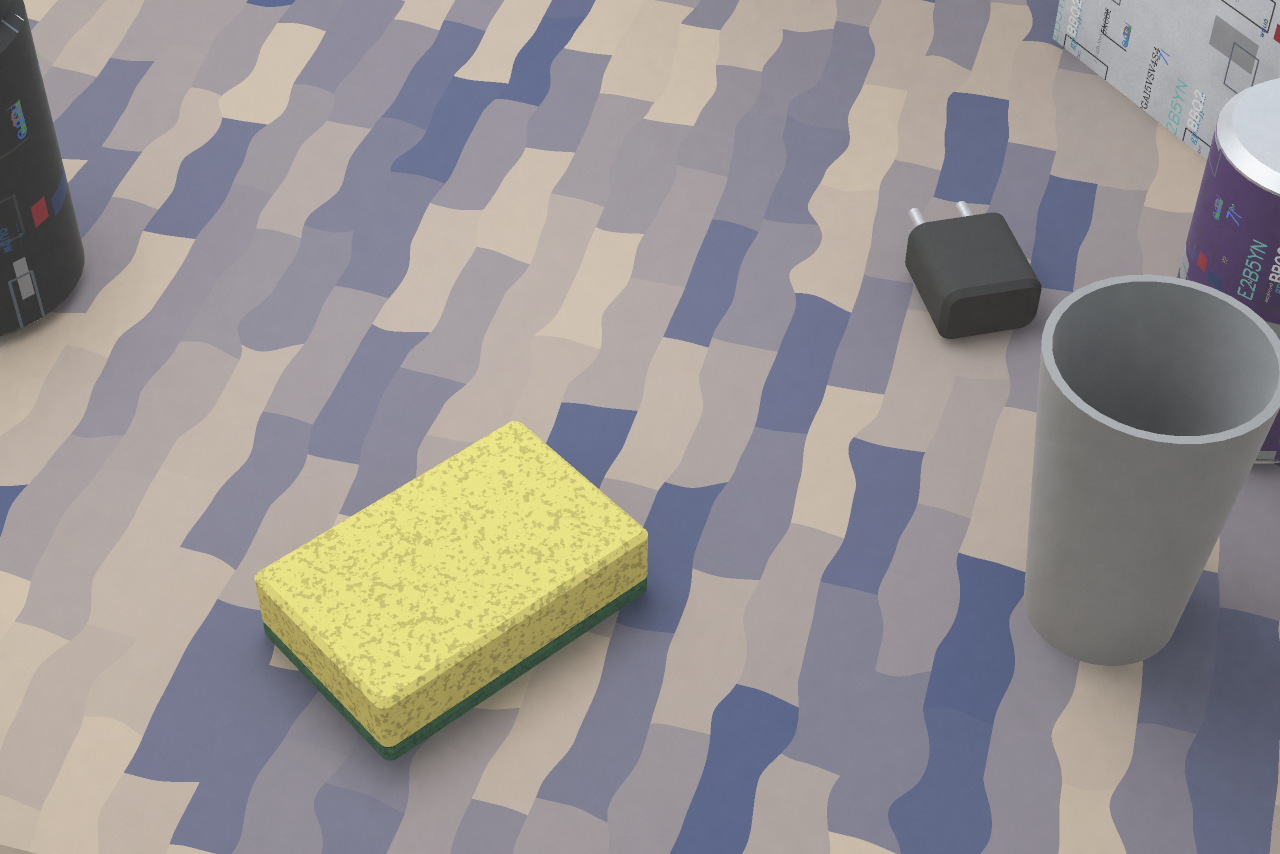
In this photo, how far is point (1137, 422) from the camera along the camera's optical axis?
65.2 centimetres

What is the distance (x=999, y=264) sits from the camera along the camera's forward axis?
0.756m

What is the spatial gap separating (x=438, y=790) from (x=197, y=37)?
40.7cm

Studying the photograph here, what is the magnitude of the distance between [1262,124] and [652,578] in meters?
0.243

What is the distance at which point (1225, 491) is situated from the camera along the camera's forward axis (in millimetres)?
596

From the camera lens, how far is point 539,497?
0.668 metres

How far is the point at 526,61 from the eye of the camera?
88.3cm

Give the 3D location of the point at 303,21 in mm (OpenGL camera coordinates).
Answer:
(-146, 176, -902)

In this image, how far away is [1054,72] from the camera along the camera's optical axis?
88.0 centimetres

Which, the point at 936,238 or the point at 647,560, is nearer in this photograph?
the point at 647,560

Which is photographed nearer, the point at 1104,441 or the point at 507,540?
the point at 1104,441

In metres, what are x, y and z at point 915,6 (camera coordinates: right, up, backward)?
(0.121, 0.185, -0.914)

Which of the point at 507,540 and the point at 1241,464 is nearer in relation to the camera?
the point at 1241,464

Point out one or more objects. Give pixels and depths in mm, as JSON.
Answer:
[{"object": "cup", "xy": [1130, 485], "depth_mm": 589}, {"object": "sponge", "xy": [452, 587], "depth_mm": 641}]

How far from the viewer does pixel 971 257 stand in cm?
75.8

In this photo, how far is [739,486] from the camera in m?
0.712

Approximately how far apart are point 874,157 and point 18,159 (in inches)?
13.12

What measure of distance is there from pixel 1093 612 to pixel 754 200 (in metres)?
0.251
